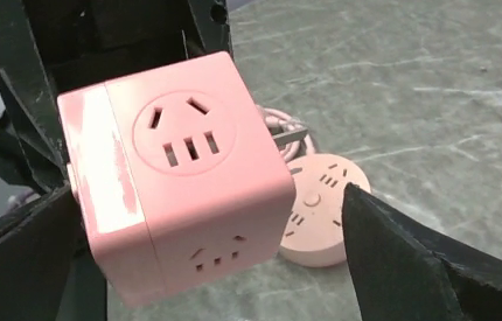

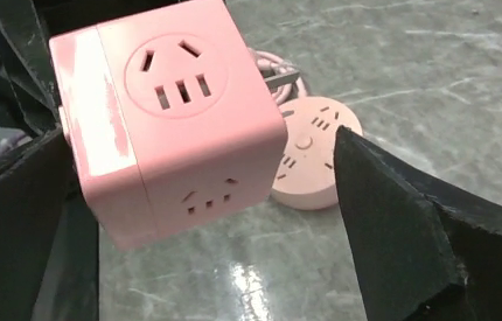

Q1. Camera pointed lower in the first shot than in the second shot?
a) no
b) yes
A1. a) no

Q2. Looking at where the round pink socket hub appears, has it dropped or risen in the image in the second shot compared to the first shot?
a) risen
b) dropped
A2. a) risen

